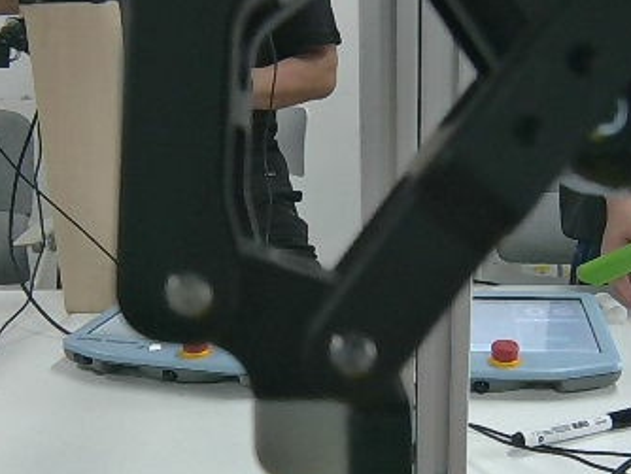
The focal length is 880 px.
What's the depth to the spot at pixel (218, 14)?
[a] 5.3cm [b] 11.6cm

b

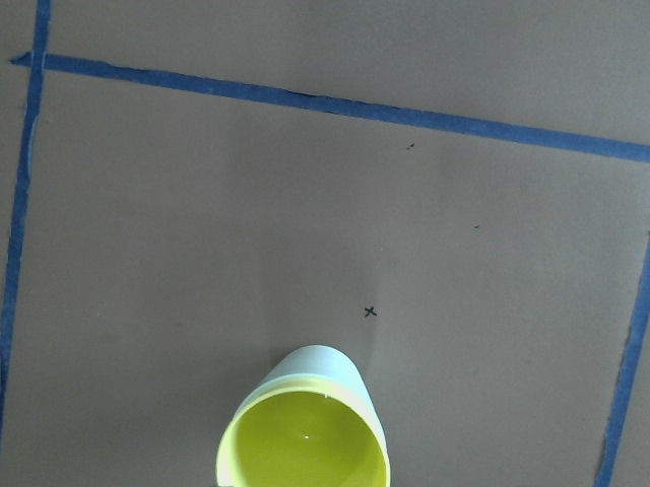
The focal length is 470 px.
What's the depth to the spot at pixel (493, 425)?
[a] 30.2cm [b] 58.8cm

a

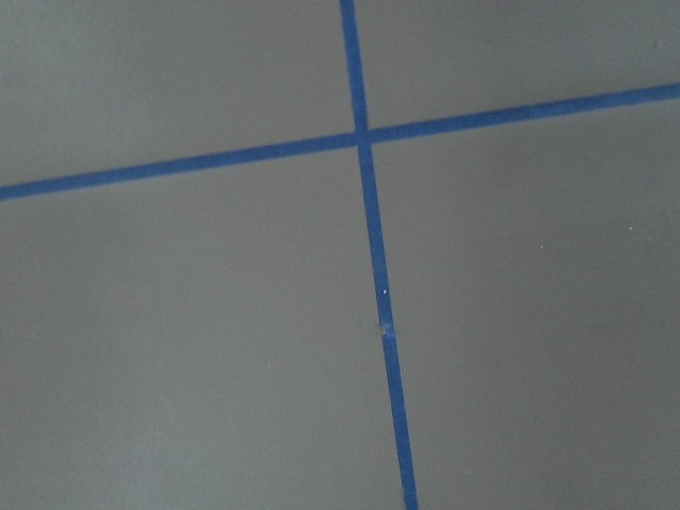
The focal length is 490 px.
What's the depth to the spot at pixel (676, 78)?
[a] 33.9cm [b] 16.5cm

a

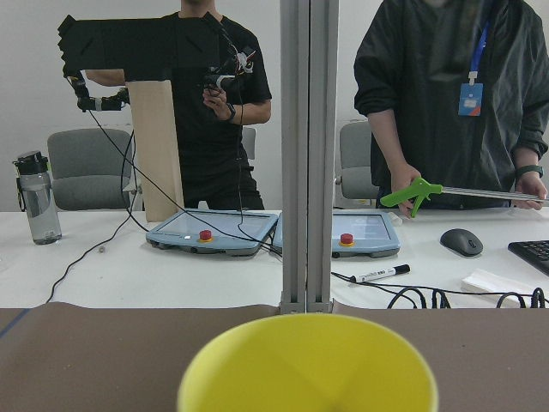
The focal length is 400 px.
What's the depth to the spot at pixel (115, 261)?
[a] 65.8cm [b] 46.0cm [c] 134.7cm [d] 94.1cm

d

